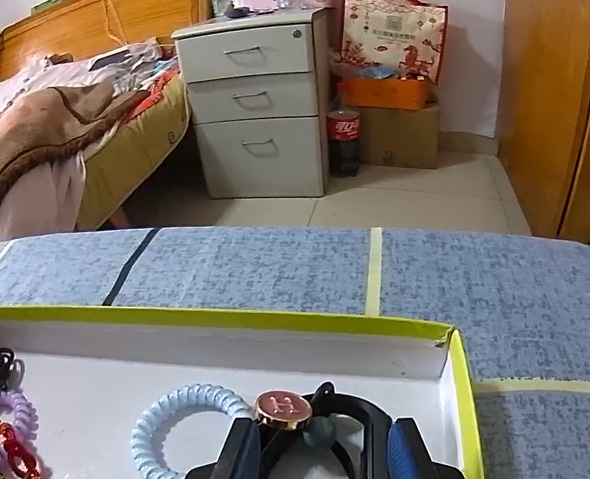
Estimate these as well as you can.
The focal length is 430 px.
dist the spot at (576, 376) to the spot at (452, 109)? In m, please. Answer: 1.54
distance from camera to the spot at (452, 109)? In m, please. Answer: 1.51
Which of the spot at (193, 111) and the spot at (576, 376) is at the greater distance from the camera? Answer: spot at (193, 111)
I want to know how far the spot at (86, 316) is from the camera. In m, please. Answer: 0.19
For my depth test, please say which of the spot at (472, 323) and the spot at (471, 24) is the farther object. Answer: spot at (471, 24)
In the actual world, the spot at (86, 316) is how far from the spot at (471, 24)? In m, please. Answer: 1.57
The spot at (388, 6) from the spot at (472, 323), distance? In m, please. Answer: 1.34
